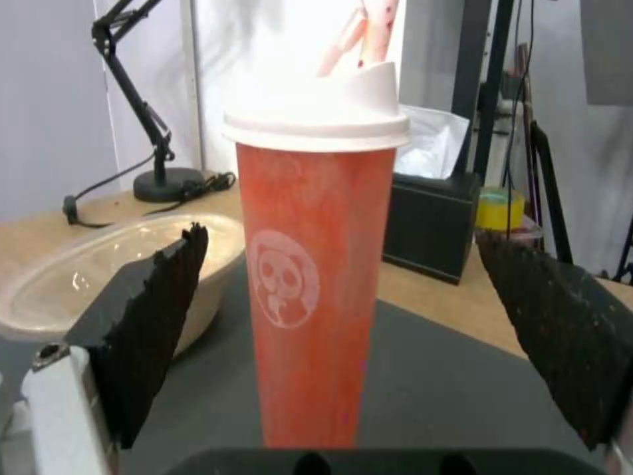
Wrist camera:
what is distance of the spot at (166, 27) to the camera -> 808 millimetres
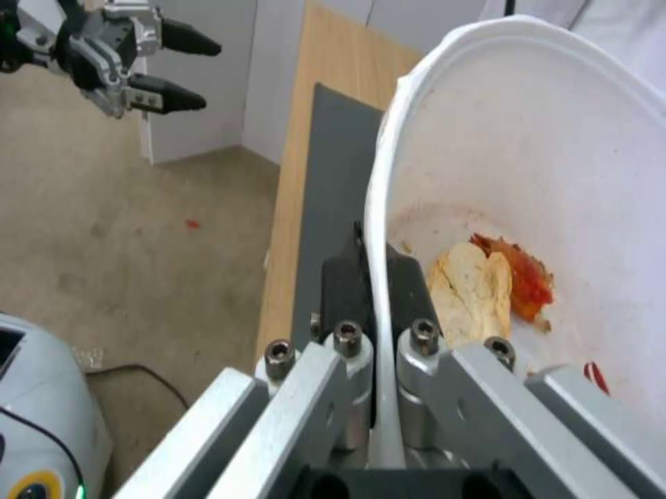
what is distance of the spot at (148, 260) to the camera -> 1152 millimetres
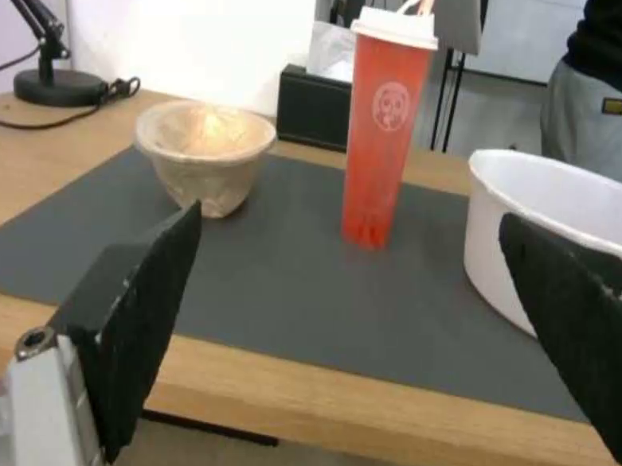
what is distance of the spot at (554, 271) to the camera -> 100 millimetres
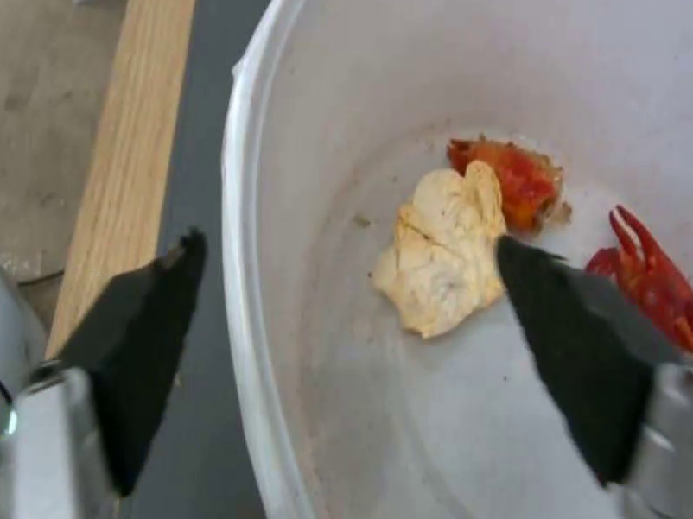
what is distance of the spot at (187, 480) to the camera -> 139 millimetres
